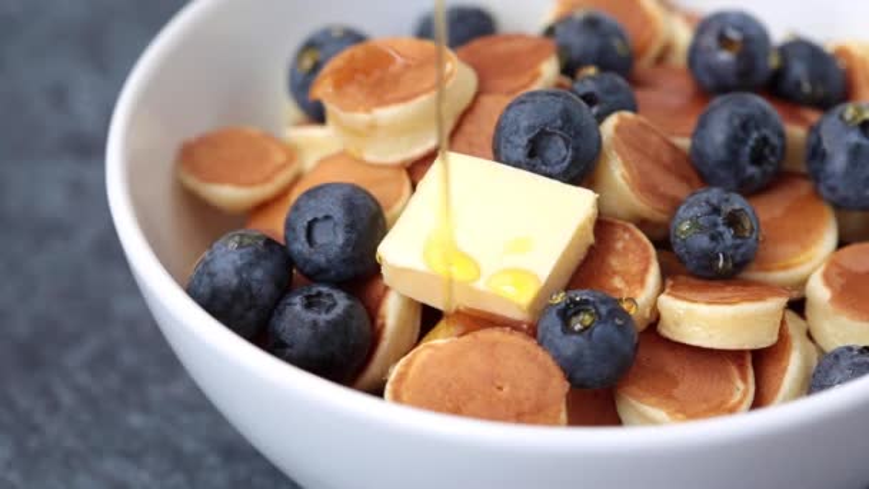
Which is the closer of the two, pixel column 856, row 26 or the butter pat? the butter pat
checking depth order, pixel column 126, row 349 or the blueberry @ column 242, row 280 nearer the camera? the blueberry @ column 242, row 280
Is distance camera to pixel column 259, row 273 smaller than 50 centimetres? yes
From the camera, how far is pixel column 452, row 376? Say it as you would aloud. twenty-five centimetres
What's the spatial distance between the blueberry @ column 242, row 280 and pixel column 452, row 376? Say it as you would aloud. four centimetres
